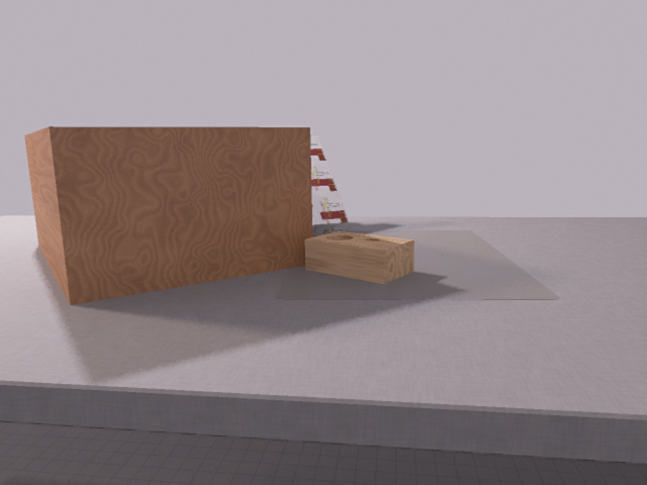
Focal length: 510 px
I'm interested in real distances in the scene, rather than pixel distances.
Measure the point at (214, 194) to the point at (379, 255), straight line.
18.7 cm
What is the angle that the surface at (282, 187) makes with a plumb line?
0°
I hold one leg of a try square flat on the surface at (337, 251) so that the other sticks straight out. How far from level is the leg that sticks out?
0°
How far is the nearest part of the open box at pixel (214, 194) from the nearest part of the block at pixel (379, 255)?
0.9 cm
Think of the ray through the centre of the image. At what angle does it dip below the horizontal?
11°
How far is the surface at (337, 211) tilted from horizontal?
47°
